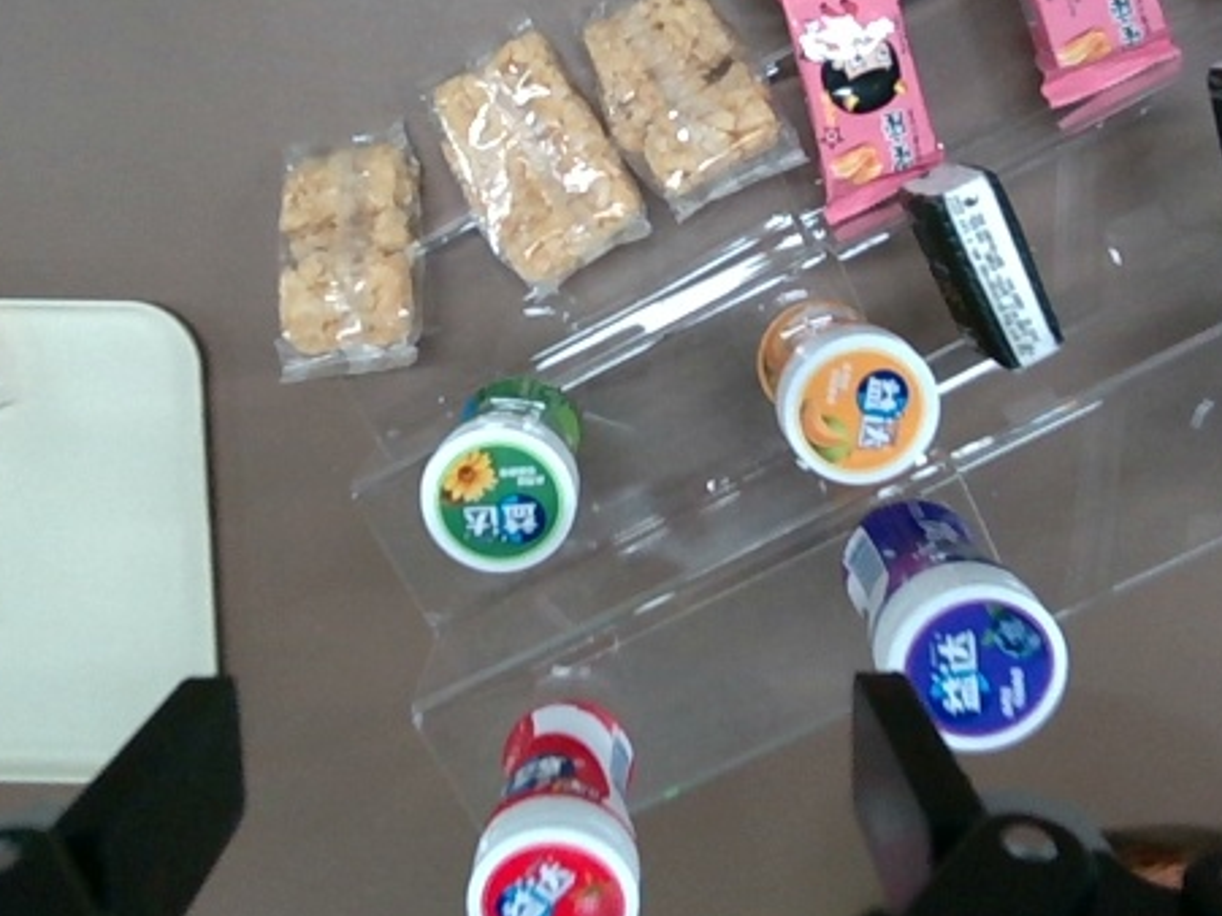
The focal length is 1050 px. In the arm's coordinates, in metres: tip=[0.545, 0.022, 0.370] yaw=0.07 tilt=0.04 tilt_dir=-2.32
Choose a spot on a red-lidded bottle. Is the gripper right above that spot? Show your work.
Red-lidded bottle: pixel (554, 865)
Spot straight below the gripper: (627, 314)
Gap right in the picture ≈ -0.020 m
Gap up in the picture ≈ -0.141 m
Picture right, in the arm's axes = (cos(yaw), sin(yaw)) = (cos(0.07), sin(0.07)) = (0.998, 0.070)
Picture up, in the arm's axes = (-sin(yaw), cos(yaw)) = (-0.070, 0.998)
Move = gap right * picture right + gap up * picture up = -0.020 * (0.998, 0.070) + (-0.141) * (-0.070, 0.998) = (-0.010, -0.142) m
Goal = tip + move = (0.545, 0.022) + (-0.010, -0.142) = (0.535, -0.120) m
Length of the move = sqrt((-0.010)^2 + (-0.142)^2) = 0.142 m
Lined up (within 0.02 m)? 0.142 >= 0.02, so no
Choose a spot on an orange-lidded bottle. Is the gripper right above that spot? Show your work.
Orange-lidded bottle: pixel (854, 402)
Spot straight below the gripper: (627, 314)
Gap right in the picture ≈ 0.083 m
Gap up in the picture ≈ -0.008 m
Picture right, in the arm's axes = (cos(yaw), sin(yaw)) = (cos(0.07), sin(0.07)) = (0.998, 0.070)
Picture up, in the arm's axes = (-sin(yaw), cos(yaw)) = (-0.070, 0.998)
Move = gap right * picture right + gap up * picture up = 0.083 * (0.998, 0.070) + (-0.008) * (-0.070, 0.998) = (0.083, -0.002) m
Goal = tip + move = (0.545, 0.022) + (0.083, -0.002) = (0.628, 0.020) m
Length of the move = sqrt(0.083^2 + (-0.002)^2) = 0.083 m
Lined up (within 0.02 m)? 0.083 >= 0.02, so no
